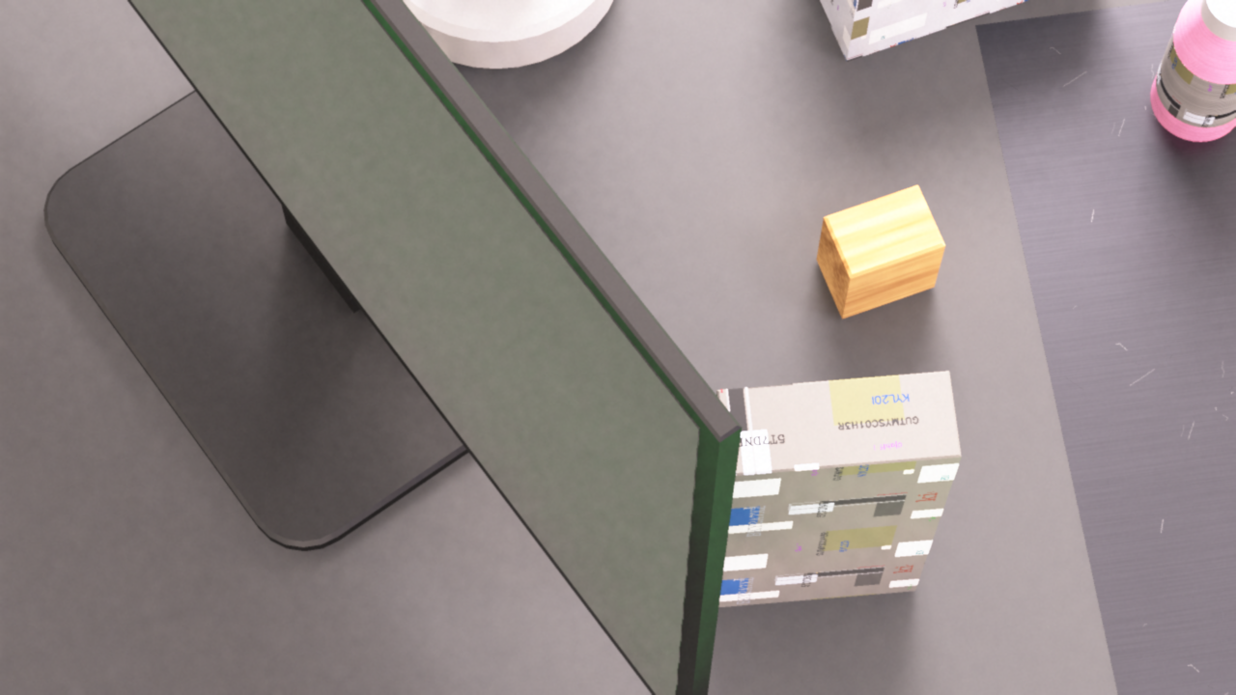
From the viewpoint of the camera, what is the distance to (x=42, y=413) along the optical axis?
4.278ft

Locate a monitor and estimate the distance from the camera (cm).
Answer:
(432, 288), 106.1 cm

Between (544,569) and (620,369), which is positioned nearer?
(620,369)

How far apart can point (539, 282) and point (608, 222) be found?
0.436 metres

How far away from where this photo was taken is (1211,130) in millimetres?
1345

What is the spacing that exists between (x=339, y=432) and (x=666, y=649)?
10.41 inches

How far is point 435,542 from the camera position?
128.2 centimetres

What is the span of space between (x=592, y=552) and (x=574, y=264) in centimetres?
26.1

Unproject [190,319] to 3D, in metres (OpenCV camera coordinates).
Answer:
(-0.193, -0.012, 1.310)

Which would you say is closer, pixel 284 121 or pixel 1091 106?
pixel 284 121

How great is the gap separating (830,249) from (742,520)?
18.3cm

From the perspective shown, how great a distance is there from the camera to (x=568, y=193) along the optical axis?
1.345 meters

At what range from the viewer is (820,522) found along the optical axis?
3.840ft

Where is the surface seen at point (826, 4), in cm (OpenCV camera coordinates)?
(9.8, -16.2, 137.1)

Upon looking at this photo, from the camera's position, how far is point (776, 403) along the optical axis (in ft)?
3.661

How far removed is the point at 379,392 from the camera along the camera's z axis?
1298 mm

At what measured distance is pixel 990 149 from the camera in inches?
53.30

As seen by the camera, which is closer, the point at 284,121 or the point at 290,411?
the point at 284,121
